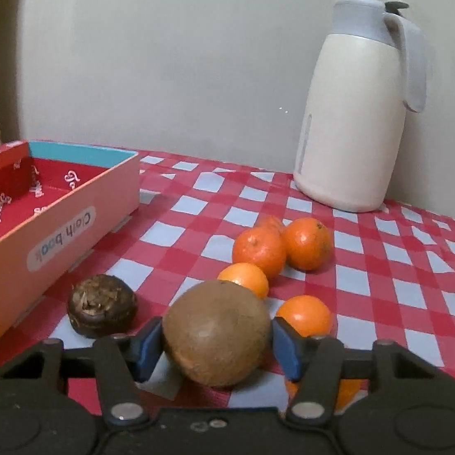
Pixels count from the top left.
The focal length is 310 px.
(1) After a left-right flip of the image, is the kiwi to the left or right of the dark fruit located at (102, 311)?
Solution: left
(2) In a depth visualization where nearer surfaces are drawn brighter, which would appear brighter, the dark fruit located at (102, 311) or the white jug?
Solution: the dark fruit
(3) Which direction, right or left, must x grow across the image so that the dark fruit located at (102, 311) gets a larger x than the kiwi?
Solution: left
